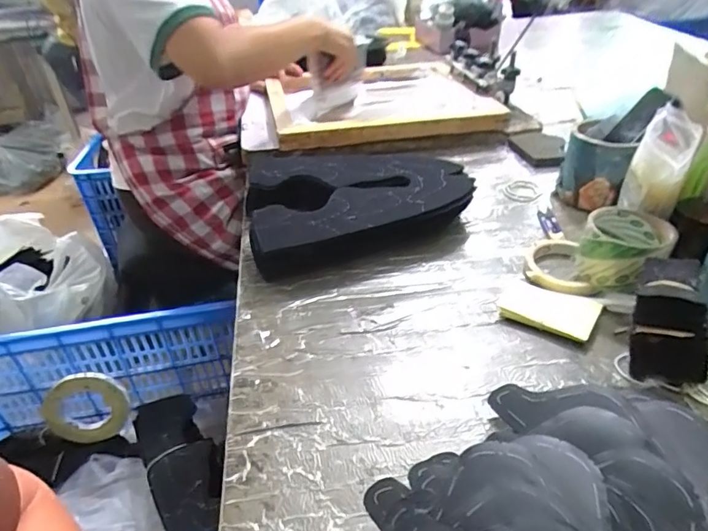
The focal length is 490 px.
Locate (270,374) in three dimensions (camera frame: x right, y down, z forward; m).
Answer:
(-0.080, 0.105, 0.467)

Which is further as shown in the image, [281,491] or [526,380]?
[526,380]

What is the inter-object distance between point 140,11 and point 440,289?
54.4 cm

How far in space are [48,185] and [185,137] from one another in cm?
195.7

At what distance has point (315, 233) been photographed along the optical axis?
57.1cm

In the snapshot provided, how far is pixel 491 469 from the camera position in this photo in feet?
1.12

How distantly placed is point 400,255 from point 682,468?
0.36m

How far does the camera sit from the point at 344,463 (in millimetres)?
393

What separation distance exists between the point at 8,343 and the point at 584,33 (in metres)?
1.73

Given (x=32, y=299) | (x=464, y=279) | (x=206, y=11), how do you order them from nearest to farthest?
(x=464, y=279) < (x=206, y=11) < (x=32, y=299)

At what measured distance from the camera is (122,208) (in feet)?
4.36

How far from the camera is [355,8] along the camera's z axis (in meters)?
1.61

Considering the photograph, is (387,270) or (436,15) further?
(436,15)

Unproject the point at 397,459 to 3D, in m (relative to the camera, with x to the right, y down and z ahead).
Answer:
(0.036, 0.158, 0.395)

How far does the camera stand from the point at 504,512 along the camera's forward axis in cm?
31.2

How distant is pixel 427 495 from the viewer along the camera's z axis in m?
0.35

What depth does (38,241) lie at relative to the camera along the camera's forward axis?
144.0cm

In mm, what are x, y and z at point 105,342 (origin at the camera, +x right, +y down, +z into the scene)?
(-419, 130, 817)

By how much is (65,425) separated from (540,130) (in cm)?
101.0

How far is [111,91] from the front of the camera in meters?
0.85

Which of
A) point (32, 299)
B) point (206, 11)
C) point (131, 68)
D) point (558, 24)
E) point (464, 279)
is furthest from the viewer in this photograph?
point (558, 24)

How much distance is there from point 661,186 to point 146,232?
990 mm

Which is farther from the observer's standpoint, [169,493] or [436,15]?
[436,15]
